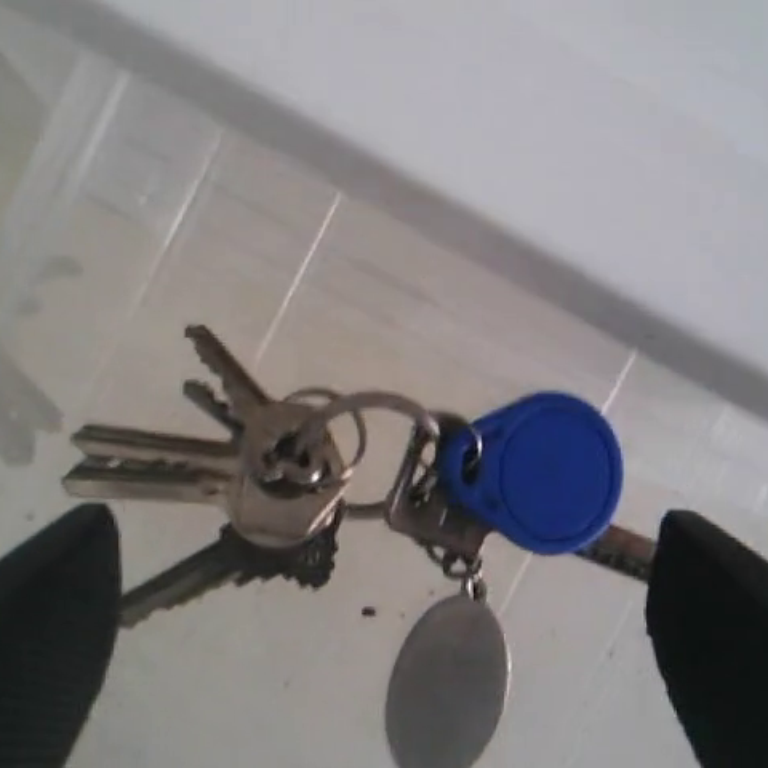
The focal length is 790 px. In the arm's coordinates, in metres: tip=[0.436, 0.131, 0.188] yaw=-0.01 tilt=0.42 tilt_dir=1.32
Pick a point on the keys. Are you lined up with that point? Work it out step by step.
Keys: at (413, 488)
Going straight down, the gripper lands at: (377, 520)
Offset right in the picture ≈ 0.006 m
Offset up in the picture ≈ 0.007 m
Picture right, in the arm's axes = (cos(yaw), sin(yaw)) = (cos(-0.01), sin(-0.01)) = (1.000, -0.010)
Picture up, in the arm's axes = (-sin(yaw), cos(yaw)) = (0.010, 1.000)
Move = offset right * picture right + offset up * picture up = 0.006 * (1.000, -0.010) + 0.007 * (0.010, 1.000) = (0.006, 0.007) m
New position = tip + move = (0.436, 0.131) + (0.006, 0.007) = (0.442, 0.138) m
Distance to move = sqrt(0.006^2 + 0.007^2) = 0.009 m
Lined up (within 0.02 m)? 0.009 < 0.02, so yes
